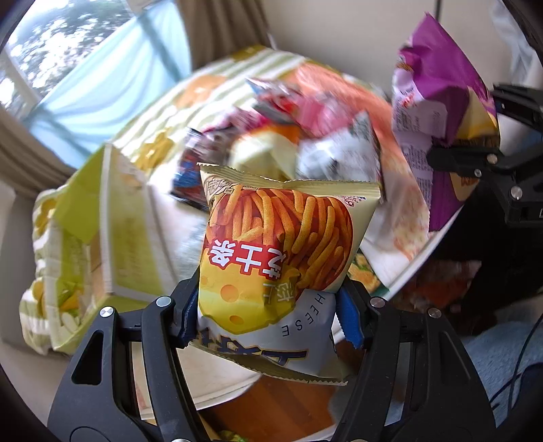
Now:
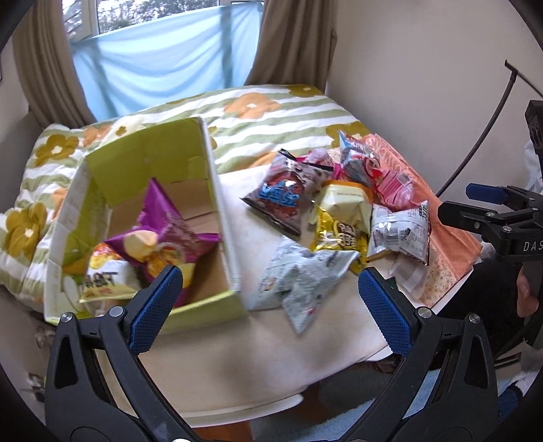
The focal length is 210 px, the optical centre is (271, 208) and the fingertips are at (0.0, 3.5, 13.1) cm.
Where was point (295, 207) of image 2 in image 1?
[200, 184]
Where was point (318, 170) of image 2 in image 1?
[218, 135]
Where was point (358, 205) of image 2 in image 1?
[269, 153]
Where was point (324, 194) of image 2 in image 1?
[231, 157]
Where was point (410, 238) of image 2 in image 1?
[343, 171]
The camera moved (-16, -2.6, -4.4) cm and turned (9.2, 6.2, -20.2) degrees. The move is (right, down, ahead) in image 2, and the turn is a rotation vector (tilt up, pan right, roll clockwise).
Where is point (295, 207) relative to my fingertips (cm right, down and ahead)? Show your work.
Same point in image 1: (200, 184)
Lens distortion: small
With the camera's turn undone = (200, 184) rotated by (-9.2, -6.2, 20.2) degrees = (183, 189)
Disparity in x = 183 - 295 = -112 px
Pixels from centre = 183 - 271 = -88 px
Depth = (focal length * move right - pixels from centre * move ahead) / disparity = (210 * (-16) - (-88) * (-4.4)) / (-112) = (-3360 - 387.2) / (-112) = -3747.2 / (-112) = 33.5 cm
Right of the camera = (x - centre x) * depth / focal length = (295 - 271) * 33.5 / 210 = 3.8 cm
Down from the camera = (y - centre y) * depth / focal length = (207 - 208) * 33.5 / 210 = -0.2 cm
Offset = (right, down, depth) - fingertips = (3.8, -0.2, 33.5) - (0.0, 3.5, 13.1) = (3.8, -3.7, 20.4) cm
Between the fingers? no
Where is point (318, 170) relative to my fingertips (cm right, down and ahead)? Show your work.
Same point in image 1: (218, 135)
Lens distortion: small
With the camera's turn undone = (218, 135) rotated by (-9.2, -6.2, 20.2) degrees = (219, 152)
Disparity in x = 219 - 318 = -99 px
Pixels from centre = 219 - 271 = -52 px
Depth = (focal length * move right - pixels from centre * move ahead) / disparity = (210 * (-16) - (-52) * (-4.4)) / (-99) = (-3360 - 228.8) / (-99) = -3588.8 / (-99) = 36.3 cm
Right of the camera: about 8.3 cm
Down from the camera: about -6.8 cm
Offset = (right, down, depth) - fingertips = (8.3, -6.8, 36.3) - (0.0, 3.5, 13.1) = (8.3, -10.3, 23.2) cm
Between the fingers? no
